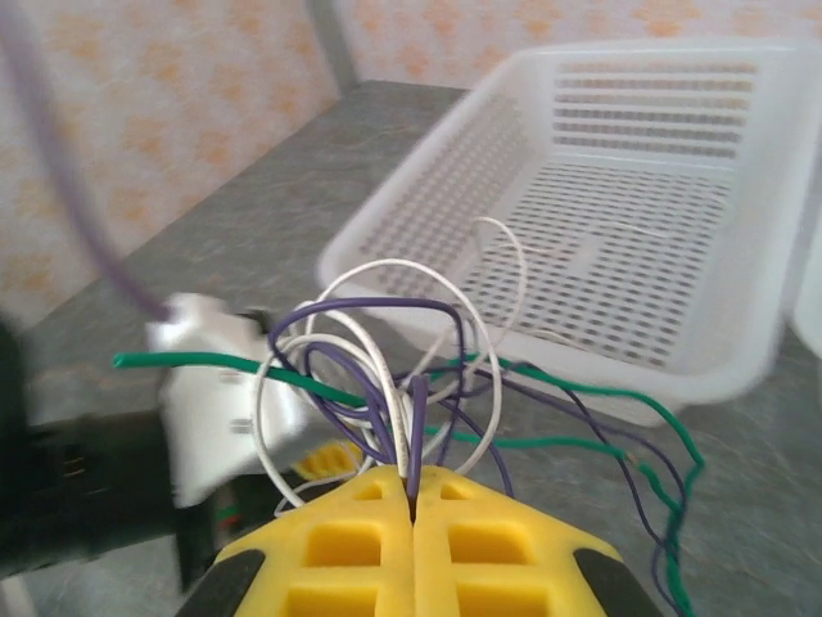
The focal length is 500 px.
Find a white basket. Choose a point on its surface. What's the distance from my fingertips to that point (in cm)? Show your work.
Where the fingertips would meet: pixel (418, 493), depth: about 9.3 cm
White basket: pixel (646, 161), depth: about 47.6 cm
Ahead = object depth - fingertip depth = 47.6 - 9.3 = 38.3 cm
Right of the fingertips: about 21.9 cm
Down from the fingertips: about -17.1 cm
Straight-line distance = sqrt(ahead^2 + right^2 + down^2) = sqrt(38.3^2 + 21.9^2 + (-17.1)^2) = 47.3 cm
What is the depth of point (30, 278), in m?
0.607
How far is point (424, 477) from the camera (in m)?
0.085
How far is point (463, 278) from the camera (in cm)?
43.7
